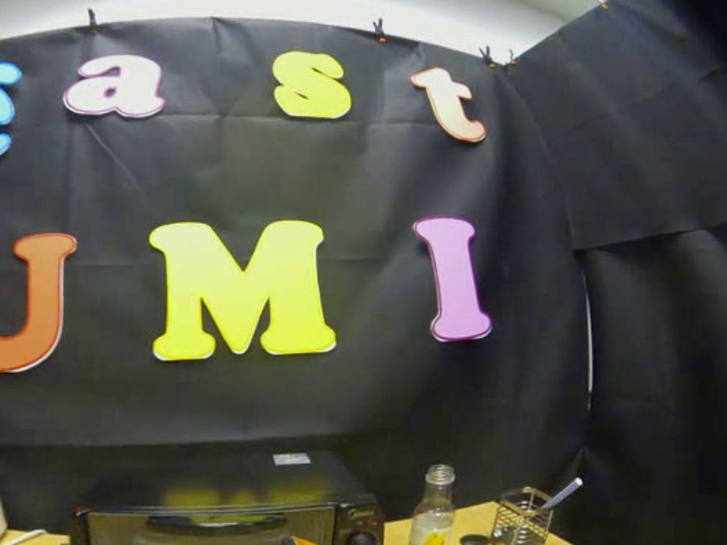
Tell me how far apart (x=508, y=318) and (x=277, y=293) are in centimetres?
49.9

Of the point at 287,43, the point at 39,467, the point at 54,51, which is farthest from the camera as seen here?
the point at 287,43

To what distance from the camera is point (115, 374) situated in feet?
2.052

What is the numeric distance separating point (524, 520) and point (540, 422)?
413 millimetres

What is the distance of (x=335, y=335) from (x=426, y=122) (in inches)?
24.31

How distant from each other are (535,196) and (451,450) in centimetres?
65.6

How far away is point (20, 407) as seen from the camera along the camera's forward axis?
537 millimetres

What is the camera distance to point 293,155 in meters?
0.910

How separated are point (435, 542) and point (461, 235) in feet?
2.160

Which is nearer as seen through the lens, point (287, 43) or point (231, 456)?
point (231, 456)

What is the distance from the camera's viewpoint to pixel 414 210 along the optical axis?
3.042 ft

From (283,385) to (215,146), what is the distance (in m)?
0.556

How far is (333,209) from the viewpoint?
35.50 inches

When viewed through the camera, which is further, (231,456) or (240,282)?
(240,282)

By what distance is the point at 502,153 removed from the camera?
1005 mm

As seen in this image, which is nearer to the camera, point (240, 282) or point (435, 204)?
point (240, 282)

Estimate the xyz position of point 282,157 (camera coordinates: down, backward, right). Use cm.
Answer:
(-27.5, -89.9, -15.2)

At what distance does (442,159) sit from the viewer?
0.981m

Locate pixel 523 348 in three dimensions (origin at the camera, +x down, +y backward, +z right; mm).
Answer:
(162, -926, 364)

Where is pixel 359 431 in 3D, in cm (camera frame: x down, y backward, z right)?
(31.4, -74.8, 0.5)

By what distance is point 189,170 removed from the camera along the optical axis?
2.681ft

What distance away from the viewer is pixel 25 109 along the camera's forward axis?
27.60 inches

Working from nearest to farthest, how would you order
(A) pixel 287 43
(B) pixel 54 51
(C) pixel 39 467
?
(C) pixel 39 467, (B) pixel 54 51, (A) pixel 287 43
